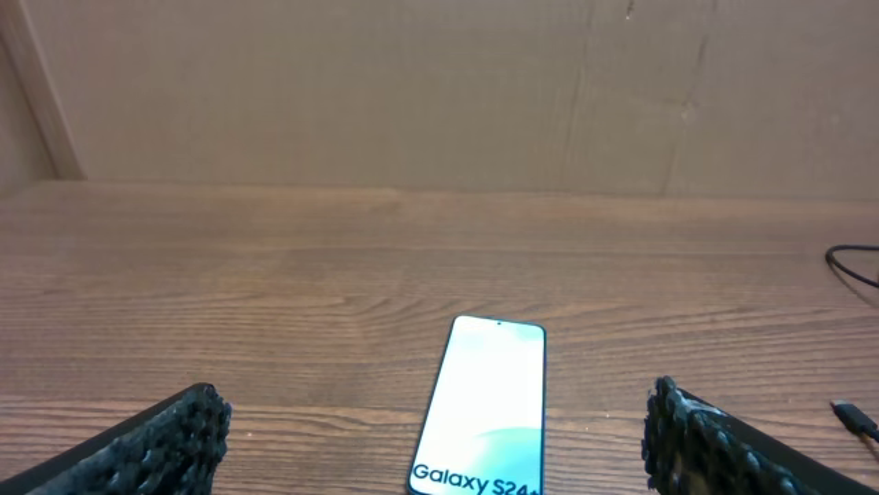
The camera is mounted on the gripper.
1. Is the phone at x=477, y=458 located at the right of the gripper, in this picture? (Y/N)
Y
2. vertical gripper-frame offset to the phone? Answer in centimeters. No need to be exact. Reply in plain English.
Shift 15 cm down to line up.
